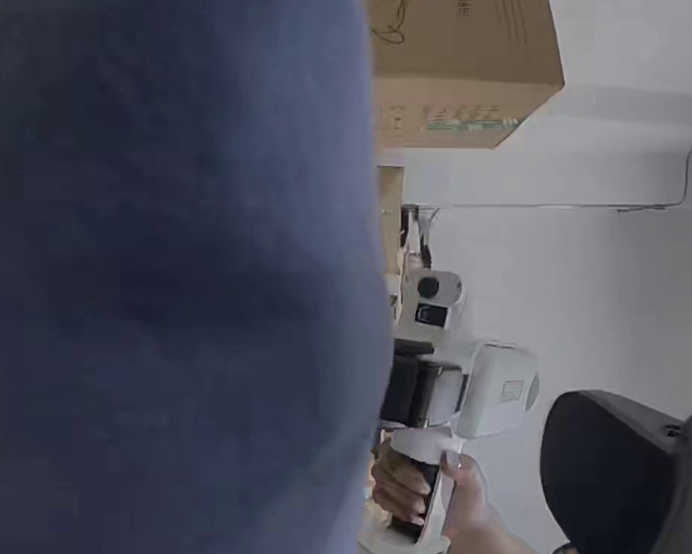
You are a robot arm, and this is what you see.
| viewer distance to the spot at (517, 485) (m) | 3.06 |
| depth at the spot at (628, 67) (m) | 1.67 |
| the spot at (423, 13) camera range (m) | 0.75 |
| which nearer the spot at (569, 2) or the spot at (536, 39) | spot at (536, 39) |
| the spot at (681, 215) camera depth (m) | 2.83 |
